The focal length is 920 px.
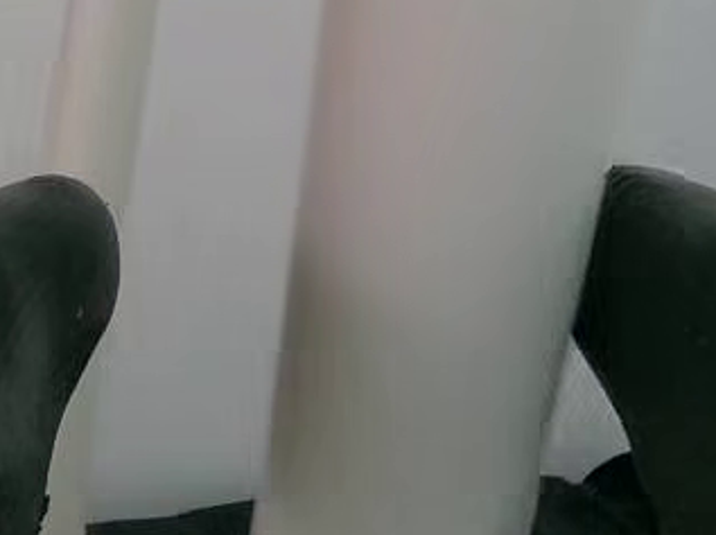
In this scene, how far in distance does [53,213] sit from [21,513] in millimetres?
27

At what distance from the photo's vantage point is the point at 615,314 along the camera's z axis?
0.290ft

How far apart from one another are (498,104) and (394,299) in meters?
0.020

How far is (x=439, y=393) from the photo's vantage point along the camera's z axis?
0.088m

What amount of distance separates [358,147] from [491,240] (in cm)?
1.5

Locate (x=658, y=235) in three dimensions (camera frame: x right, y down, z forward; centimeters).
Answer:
(2.6, -0.3, 8.4)

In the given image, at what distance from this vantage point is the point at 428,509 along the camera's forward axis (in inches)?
3.64

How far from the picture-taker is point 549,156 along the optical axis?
0.084 meters

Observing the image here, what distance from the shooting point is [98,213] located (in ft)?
0.288

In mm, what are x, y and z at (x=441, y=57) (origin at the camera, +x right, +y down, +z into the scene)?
(7, -19, 80)

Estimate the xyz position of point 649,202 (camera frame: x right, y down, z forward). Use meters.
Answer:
(0.027, -0.006, 0.088)

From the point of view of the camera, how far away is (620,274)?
0.088 m

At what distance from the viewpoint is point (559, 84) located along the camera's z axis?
0.082m

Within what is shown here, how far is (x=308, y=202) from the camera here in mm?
92

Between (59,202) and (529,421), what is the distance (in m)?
0.050

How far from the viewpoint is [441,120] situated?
8.1 centimetres
